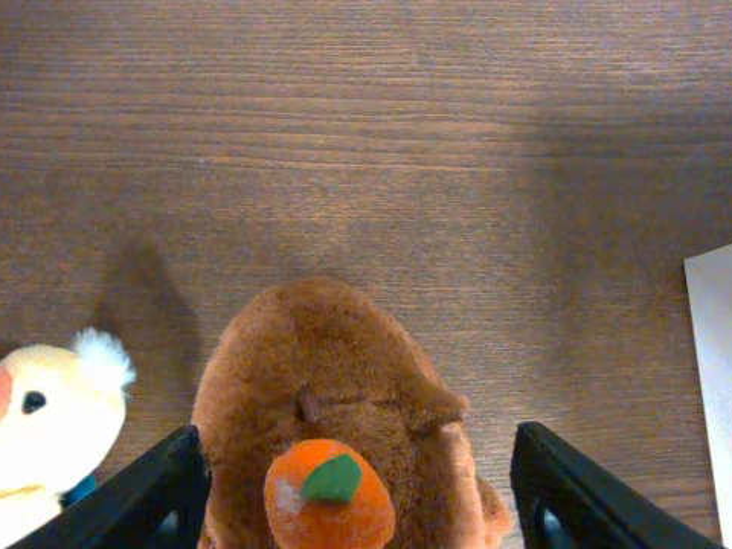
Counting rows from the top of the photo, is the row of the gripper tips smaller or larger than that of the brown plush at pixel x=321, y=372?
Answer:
The row number is larger for the gripper tips.
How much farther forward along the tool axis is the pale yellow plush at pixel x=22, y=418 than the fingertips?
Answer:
The gripper's remaining advance to be level with the pale yellow plush at pixel x=22, y=418 is 50 millimetres.
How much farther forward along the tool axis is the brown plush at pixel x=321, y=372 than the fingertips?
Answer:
The gripper's remaining advance to be level with the brown plush at pixel x=321, y=372 is 26 millimetres.
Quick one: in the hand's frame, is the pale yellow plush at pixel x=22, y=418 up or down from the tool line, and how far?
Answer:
In the end effector's frame, the vertical correction needed to align with the pale yellow plush at pixel x=22, y=418 is 38 millimetres down.
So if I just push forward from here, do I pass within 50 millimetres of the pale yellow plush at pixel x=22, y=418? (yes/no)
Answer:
no
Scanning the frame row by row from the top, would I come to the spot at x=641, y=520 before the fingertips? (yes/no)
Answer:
No.
